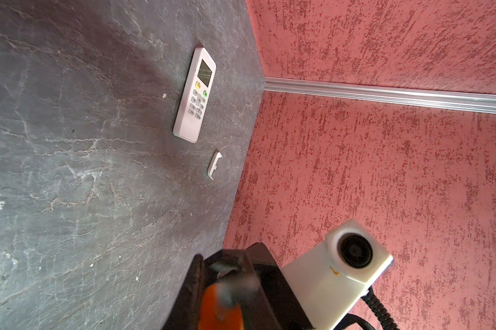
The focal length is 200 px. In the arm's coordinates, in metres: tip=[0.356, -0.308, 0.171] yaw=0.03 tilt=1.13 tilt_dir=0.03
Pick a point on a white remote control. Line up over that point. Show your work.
White remote control: pixel (203, 66)
Spot straight below the gripper: (29, 179)
Offset right in the picture ~ 0.234 m
Offset up in the picture ~ 0.055 m
Picture right, in the arm's axes = (cos(yaw), sin(yaw)) = (cos(0.03), sin(0.03)) = (1.000, 0.030)
Picture up, in the arm's axes = (-sin(yaw), cos(yaw)) = (-0.030, 1.000)
Move = offset right * picture right + offset up * picture up = 0.234 * (1.000, 0.030) + 0.055 * (-0.030, 1.000) = (0.232, 0.062) m
New position = tip + move = (0.356, -0.308) + (0.232, 0.062) = (0.588, -0.246) m
Distance to move = sqrt(0.232**2 + 0.062**2) = 0.240 m
Lined up before moving (within 0.02 m)? 0.240 >= 0.02, so no
